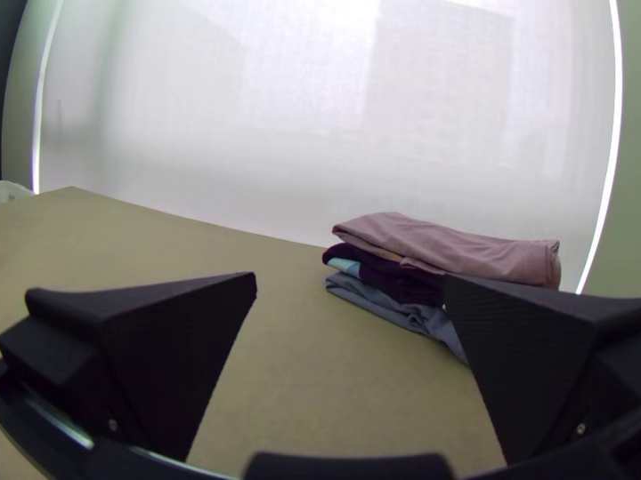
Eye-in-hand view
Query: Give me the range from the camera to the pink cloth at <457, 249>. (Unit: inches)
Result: 13.4
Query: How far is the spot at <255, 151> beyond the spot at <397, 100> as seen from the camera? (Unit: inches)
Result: 3.3
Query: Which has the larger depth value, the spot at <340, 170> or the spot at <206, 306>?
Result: spot at <340, 170>
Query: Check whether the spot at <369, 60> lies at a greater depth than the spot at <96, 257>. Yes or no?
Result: Yes
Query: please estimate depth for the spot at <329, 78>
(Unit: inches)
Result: 21.4
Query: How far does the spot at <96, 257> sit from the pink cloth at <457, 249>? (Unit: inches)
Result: 20.5
